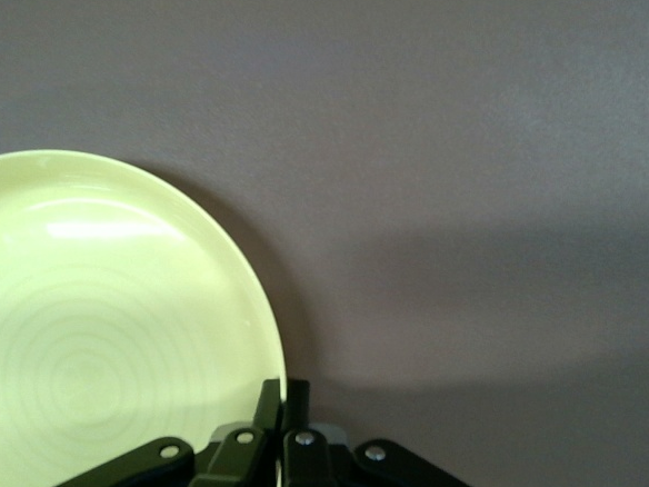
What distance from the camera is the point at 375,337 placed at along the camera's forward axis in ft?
0.522

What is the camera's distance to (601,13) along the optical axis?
0.481ft

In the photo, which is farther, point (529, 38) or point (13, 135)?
point (13, 135)

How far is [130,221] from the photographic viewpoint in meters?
0.160

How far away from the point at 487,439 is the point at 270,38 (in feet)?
0.550

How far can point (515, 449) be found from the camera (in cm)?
15.6

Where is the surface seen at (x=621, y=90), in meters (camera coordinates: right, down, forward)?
(0.101, -0.052, 0.147)

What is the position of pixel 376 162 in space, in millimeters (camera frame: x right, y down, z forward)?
(19, -29, 156)

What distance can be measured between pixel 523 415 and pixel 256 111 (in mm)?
148

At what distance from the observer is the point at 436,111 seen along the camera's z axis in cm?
15.3

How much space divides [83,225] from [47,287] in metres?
0.030

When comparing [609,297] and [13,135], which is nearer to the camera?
[609,297]

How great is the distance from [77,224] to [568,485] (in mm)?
207

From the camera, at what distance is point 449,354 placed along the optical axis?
0.514 feet

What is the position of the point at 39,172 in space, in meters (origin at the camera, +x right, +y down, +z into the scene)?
(-0.105, -0.026, 0.156)

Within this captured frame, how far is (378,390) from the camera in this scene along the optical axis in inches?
6.29

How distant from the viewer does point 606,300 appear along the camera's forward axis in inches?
5.92

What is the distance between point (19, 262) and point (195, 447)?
0.100 m

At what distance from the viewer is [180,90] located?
0.533 feet

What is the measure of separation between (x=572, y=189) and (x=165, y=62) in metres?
0.155
